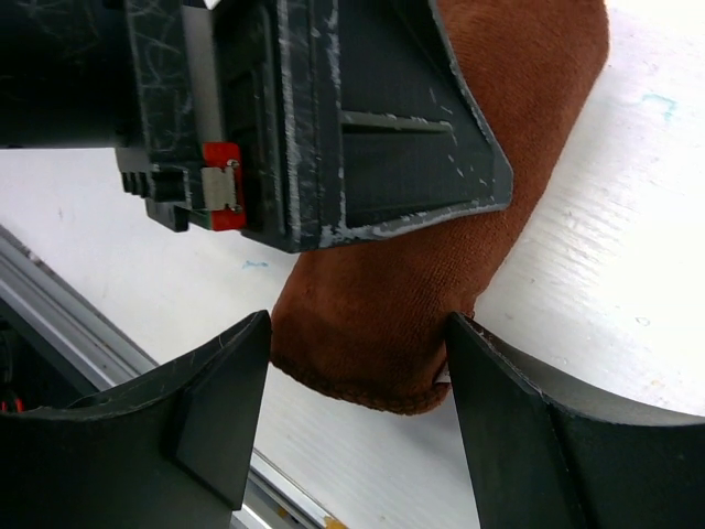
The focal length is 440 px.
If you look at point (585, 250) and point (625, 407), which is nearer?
point (625, 407)

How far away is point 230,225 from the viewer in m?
0.099

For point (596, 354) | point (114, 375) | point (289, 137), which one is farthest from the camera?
point (114, 375)

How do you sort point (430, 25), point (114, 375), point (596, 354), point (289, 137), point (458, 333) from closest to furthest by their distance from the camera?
point (289, 137) → point (430, 25) → point (458, 333) → point (596, 354) → point (114, 375)

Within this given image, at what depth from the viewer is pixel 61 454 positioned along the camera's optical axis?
0.049m

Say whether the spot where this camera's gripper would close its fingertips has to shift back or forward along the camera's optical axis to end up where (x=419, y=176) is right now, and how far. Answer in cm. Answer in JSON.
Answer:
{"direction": "back", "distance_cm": 3.8}

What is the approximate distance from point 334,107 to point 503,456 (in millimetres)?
79

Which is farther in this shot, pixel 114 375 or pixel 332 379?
pixel 114 375

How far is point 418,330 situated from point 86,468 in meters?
0.102

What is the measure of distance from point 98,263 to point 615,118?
0.300m

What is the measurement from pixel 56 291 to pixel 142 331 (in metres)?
0.085

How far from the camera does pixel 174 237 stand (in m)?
0.258

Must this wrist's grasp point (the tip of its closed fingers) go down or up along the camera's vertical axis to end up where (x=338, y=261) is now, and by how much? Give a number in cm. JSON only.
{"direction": "up", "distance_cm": 2.1}

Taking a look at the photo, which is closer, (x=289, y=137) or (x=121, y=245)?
(x=289, y=137)

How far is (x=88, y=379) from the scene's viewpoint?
10.74 inches

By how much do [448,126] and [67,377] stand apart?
281mm

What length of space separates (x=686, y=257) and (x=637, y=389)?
54mm

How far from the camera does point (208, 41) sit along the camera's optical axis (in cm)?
9.5

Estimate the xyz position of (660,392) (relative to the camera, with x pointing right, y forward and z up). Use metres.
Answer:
(0.114, 0.163, -0.046)

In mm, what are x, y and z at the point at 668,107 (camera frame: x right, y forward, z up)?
(122, 170, 65)

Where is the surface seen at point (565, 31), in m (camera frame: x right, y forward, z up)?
(0.065, 0.136, 0.076)

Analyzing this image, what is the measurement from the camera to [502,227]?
14.6cm

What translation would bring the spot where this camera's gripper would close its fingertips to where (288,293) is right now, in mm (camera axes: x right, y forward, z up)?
(-25, 6, 10)

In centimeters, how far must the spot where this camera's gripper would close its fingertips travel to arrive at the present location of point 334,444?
9.0

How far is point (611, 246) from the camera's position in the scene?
0.568ft

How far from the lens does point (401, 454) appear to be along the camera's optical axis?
0.649 ft

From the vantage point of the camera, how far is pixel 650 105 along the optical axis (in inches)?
6.77
